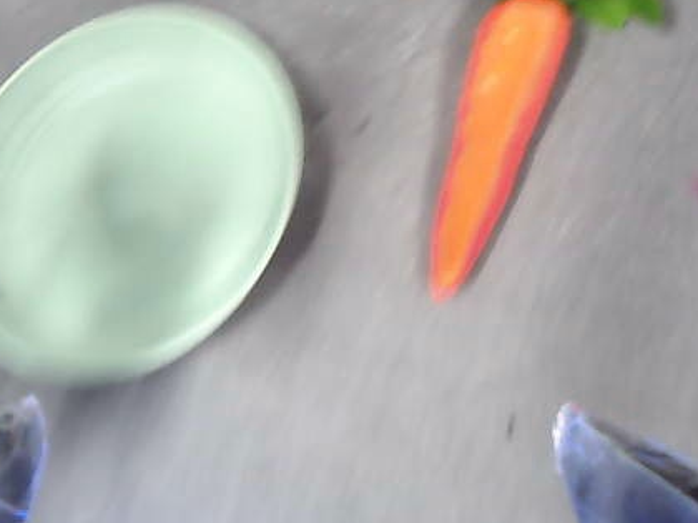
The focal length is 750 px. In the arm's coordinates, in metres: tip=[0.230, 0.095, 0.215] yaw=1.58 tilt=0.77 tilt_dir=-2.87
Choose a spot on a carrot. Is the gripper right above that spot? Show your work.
Carrot: pixel (501, 135)
Going straight down, the gripper lands at: (416, 512)
Offset right in the picture ≈ 0.047 m
Offset up in the picture ≈ 0.162 m
Picture right, in the arm's axes = (cos(yaw), sin(yaw)) = (cos(1.58), sin(1.58)) = (-0.009, 1.000)
Picture up, in the arm's axes = (-sin(yaw), cos(yaw)) = (-1.000, -0.009)
Move = offset right · picture right + offset up · picture up = 0.047 · (-0.009, 1.000) + 0.162 · (-1.000, -0.009) = (-0.162, 0.046) m
New position = tip + move = (0.230, 0.095) + (-0.162, 0.046) = (0.068, 0.141) m
Length of the move = √((-0.162)² + 0.046²) = 0.168 m
Lined up (within 0.02 m)? 0.168 ≥ 0.02, so no
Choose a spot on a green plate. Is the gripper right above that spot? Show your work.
Green plate: pixel (118, 191)
Going straight down, the gripper lands at: (416, 512)
Offset right in the picture ≈ -0.155 m
Offset up in the picture ≈ 0.169 m
Picture right, in the arm's axes = (cos(yaw), sin(yaw)) = (cos(1.58), sin(1.58)) = (-0.009, 1.000)
Picture up, in the arm's axes = (-sin(yaw), cos(yaw)) = (-1.000, -0.009)
Move = offset right · picture right + offset up · picture up = -0.155 · (-0.009, 1.000) + 0.169 · (-1.000, -0.009) = (-0.168, -0.157) m
New position = tip + move = (0.230, 0.095) + (-0.168, -0.157) = (0.062, -0.062) m
Length of the move = √((-0.168)² + (-0.157)²) = 0.230 m
Lined up (within 0.02 m)? 0.230 ≥ 0.02, so no
